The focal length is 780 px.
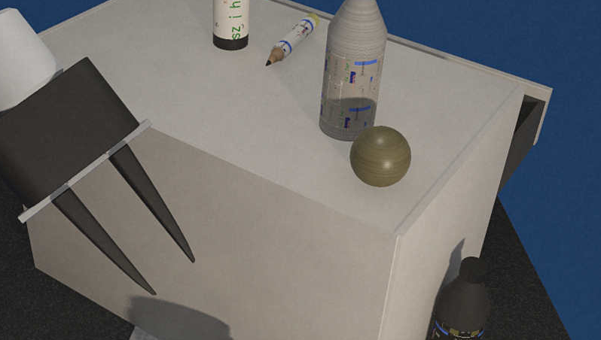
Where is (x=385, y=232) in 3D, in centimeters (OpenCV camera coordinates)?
(7.5, 5.4, 68.2)

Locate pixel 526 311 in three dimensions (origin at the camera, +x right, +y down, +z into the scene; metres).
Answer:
(0.309, 0.193, 1.069)

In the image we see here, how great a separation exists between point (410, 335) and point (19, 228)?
1.980ft

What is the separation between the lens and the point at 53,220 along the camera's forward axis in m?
0.985

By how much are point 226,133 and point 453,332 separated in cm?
34.7

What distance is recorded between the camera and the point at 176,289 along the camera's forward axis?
0.908 meters

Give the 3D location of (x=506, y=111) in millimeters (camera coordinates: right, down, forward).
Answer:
(225, -64, 856)

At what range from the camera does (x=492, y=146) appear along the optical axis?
86.3cm

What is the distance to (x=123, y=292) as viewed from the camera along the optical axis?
0.978 m

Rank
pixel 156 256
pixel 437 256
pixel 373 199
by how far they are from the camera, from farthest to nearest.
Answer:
1. pixel 156 256
2. pixel 437 256
3. pixel 373 199

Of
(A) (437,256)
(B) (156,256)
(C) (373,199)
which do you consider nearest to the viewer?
(C) (373,199)

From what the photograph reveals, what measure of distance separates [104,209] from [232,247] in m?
0.188

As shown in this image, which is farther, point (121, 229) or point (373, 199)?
point (121, 229)

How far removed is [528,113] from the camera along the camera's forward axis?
115.4 centimetres

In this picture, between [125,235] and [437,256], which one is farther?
[125,235]

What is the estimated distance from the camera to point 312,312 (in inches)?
31.18

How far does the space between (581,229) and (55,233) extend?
6.520 feet

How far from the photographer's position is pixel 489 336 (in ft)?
3.371

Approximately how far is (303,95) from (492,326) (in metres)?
0.428

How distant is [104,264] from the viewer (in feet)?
3.181

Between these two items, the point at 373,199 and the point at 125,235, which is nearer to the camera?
the point at 373,199

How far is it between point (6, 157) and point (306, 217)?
0.286 m

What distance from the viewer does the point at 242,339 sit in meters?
0.885
